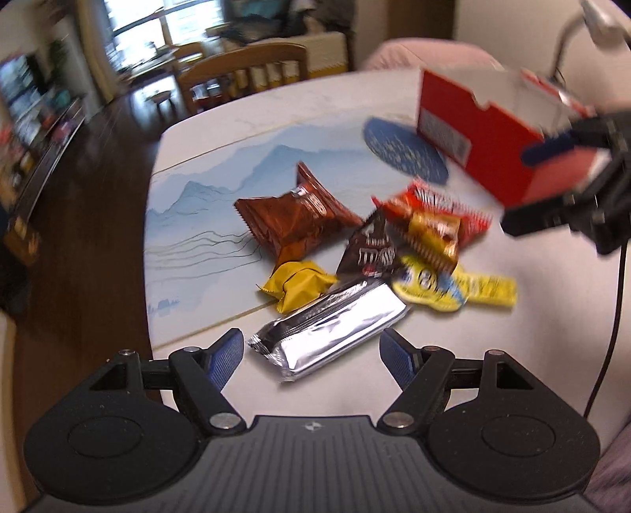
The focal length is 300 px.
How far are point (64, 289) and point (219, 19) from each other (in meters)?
4.348

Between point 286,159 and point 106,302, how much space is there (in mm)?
1290

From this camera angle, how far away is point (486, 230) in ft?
0.916

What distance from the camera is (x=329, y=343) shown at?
0.666 feet

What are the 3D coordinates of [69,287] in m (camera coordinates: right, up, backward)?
(-1.369, -0.140, -1.224)

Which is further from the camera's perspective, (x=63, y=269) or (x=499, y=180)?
(x=63, y=269)

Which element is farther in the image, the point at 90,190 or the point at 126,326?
the point at 90,190

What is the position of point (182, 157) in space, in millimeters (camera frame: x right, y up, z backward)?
(-206, 164, -409)

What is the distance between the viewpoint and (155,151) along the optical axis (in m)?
1.974

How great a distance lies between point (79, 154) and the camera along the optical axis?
225.2cm

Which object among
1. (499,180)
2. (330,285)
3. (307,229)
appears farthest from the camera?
(499,180)

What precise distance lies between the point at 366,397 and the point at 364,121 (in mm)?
398

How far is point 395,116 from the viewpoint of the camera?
43.6 centimetres

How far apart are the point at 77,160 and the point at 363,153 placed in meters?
3.194

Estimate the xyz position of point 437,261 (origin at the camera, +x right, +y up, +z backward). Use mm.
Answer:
(102, 0, -231)

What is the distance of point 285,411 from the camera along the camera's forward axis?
0.636 ft

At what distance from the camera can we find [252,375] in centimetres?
21.2

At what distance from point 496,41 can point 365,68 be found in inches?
26.89

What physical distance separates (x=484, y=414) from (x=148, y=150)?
2559mm

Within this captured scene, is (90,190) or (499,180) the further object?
(90,190)

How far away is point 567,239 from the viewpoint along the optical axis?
0.264 metres

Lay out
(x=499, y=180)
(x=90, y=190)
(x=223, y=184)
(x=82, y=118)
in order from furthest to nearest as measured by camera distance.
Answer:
(x=82, y=118)
(x=90, y=190)
(x=223, y=184)
(x=499, y=180)

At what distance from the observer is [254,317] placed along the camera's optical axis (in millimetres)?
241
